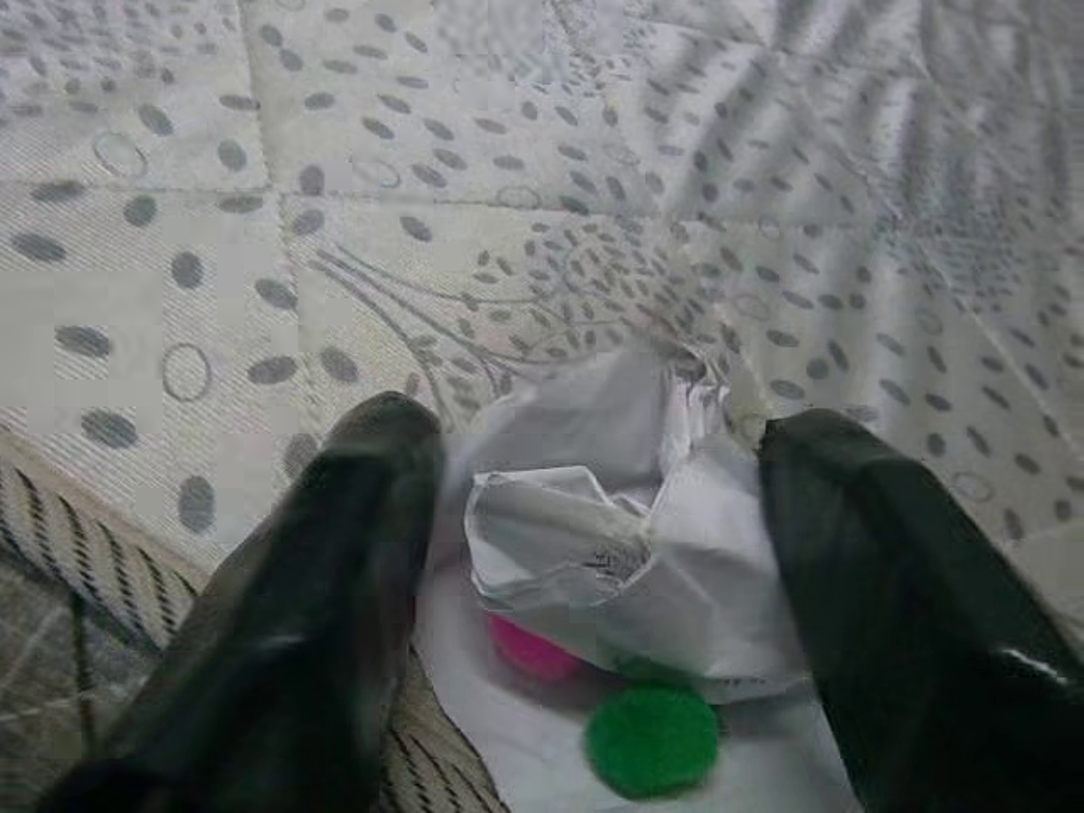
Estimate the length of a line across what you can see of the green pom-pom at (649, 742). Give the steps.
True size ≈ 1.8 cm
Endpoints: (585, 742), (718, 742)
Apparent size = 718 - 585 = 133 px
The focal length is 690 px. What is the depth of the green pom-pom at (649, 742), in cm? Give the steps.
Distance = focal length · true size / apparent size = 690 · 1.8 / 133 = 9.3 cm
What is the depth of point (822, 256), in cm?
20.0
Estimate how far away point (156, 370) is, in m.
0.111
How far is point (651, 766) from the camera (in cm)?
9.0
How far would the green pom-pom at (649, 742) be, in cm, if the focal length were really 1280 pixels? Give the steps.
Distance = focal length · true size / apparent size = 1280 · 1.8 / 133 = 17.3 cm
